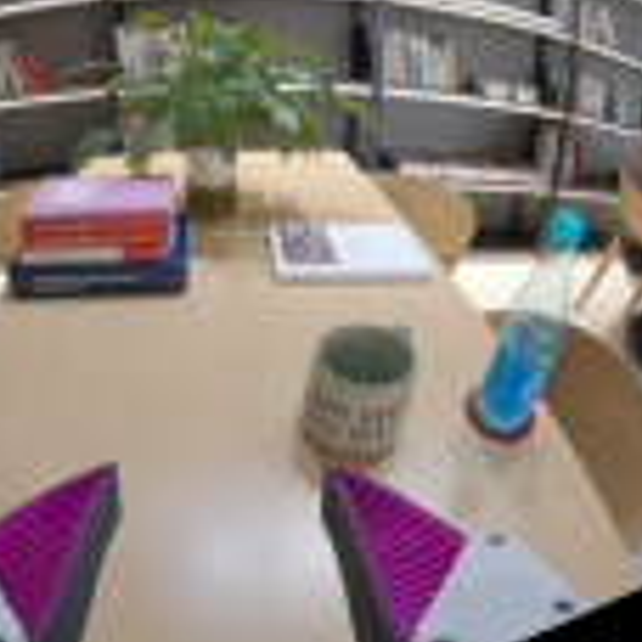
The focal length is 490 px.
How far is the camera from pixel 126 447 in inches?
16.73

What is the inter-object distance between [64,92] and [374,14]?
1306 millimetres

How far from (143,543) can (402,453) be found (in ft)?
0.816

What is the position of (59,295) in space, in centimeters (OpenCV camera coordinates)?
(-35.8, -3.1, 61.0)

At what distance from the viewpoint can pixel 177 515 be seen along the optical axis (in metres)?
0.375

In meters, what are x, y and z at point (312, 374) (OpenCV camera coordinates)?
(-0.006, 0.047, 0.435)

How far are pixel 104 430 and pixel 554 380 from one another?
2.115 ft

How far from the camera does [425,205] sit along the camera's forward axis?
1183 mm

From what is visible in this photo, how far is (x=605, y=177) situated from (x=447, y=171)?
141.9cm

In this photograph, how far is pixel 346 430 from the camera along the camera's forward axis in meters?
0.425

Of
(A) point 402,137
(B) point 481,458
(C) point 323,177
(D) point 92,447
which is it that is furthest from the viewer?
(A) point 402,137

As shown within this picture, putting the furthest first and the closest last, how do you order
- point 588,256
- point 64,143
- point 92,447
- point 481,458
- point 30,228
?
1. point 588,256
2. point 64,143
3. point 30,228
4. point 481,458
5. point 92,447

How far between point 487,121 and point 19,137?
94.45 inches

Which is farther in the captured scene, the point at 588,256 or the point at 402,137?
the point at 588,256

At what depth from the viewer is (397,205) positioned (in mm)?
1235

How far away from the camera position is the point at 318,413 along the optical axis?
1.430ft

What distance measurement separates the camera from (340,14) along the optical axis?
193.3 centimetres

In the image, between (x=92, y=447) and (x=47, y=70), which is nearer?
(x=92, y=447)

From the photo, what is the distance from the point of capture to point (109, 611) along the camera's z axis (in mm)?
293

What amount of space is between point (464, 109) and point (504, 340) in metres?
2.249

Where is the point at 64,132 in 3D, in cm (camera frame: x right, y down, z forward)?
(-116.9, -88.3, 195.0)

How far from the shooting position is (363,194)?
3.365 ft
